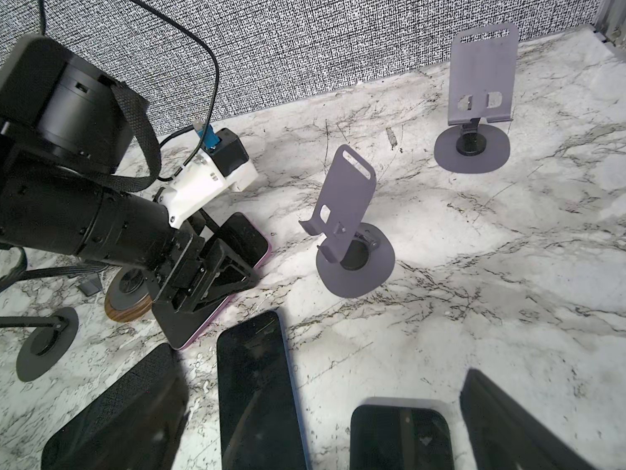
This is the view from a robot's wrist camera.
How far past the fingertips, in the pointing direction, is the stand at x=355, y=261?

Approx. 0.192 m

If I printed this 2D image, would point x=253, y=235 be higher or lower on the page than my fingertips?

Higher

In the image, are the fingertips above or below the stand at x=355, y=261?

Below

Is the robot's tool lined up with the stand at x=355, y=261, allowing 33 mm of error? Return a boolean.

False

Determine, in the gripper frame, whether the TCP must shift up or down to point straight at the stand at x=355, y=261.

Down

